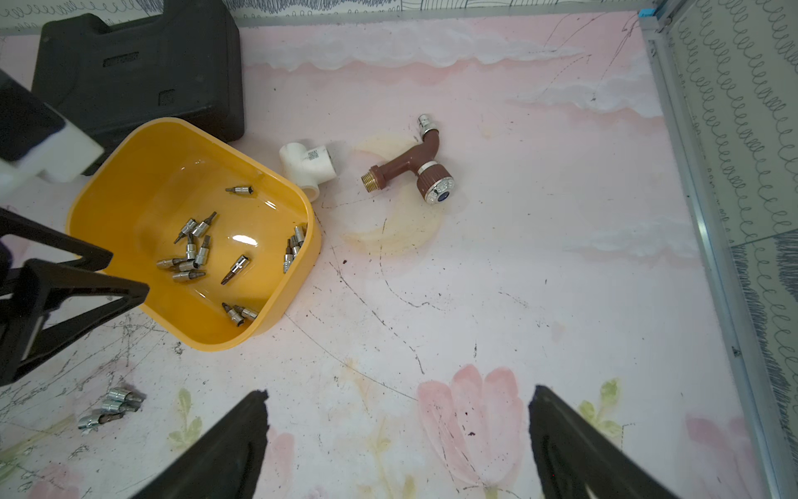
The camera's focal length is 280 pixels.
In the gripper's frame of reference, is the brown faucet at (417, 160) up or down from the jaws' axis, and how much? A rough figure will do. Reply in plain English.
The gripper should go 1 inch up.
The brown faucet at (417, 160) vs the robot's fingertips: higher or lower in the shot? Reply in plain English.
In the shot, the brown faucet at (417, 160) appears higher than the robot's fingertips.
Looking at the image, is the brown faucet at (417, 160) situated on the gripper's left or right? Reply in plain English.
Right!
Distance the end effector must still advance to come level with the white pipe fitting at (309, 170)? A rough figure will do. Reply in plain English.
Something like 10 inches.
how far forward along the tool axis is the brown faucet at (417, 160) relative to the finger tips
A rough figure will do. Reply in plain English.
I'd say 11 inches.
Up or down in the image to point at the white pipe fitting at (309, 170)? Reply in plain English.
Shift up.
